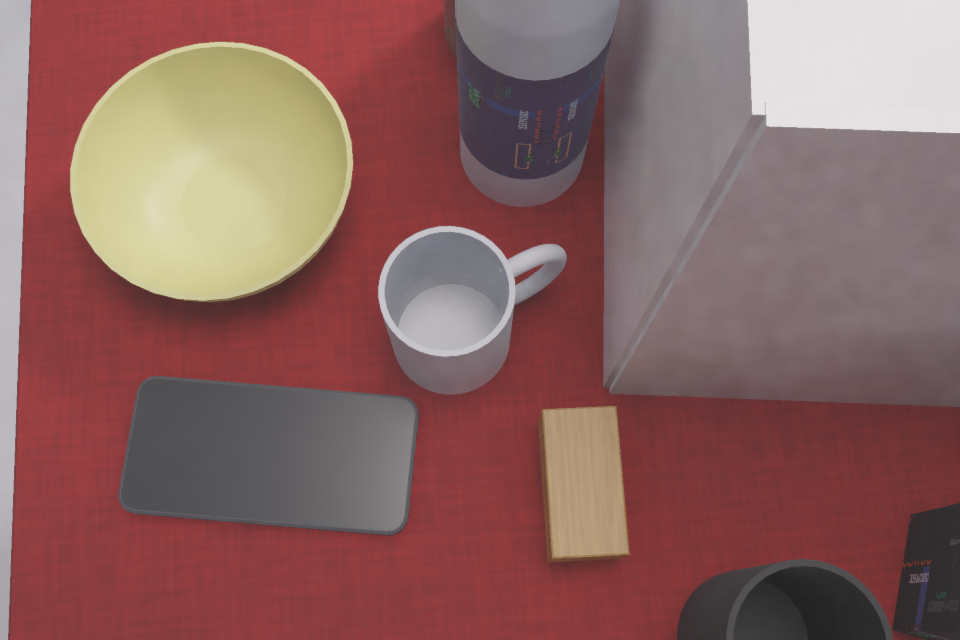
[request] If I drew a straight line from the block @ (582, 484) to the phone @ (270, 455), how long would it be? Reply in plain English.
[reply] The distance of the block @ (582, 484) from the phone @ (270, 455) is about 0.173 m.
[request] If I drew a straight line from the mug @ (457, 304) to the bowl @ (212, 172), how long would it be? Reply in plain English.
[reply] The distance of the mug @ (457, 304) from the bowl @ (212, 172) is about 0.170 m.
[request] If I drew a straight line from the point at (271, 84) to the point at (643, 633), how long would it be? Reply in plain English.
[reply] The distance of the point at (271, 84) from the point at (643, 633) is about 0.375 m.
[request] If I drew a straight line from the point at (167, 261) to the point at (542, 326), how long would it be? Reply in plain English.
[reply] The distance of the point at (167, 261) from the point at (542, 326) is about 0.220 m.
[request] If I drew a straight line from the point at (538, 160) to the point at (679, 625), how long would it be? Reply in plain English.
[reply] The distance of the point at (538, 160) from the point at (679, 625) is about 0.260 m.
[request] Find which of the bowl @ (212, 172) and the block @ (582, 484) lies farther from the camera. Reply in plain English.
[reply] From the camera's viewpoint, the farther of the bowl @ (212, 172) and the block @ (582, 484) is the bowl.
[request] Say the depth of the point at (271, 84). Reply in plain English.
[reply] From the lens, the point at (271, 84) is about 0.598 m away.
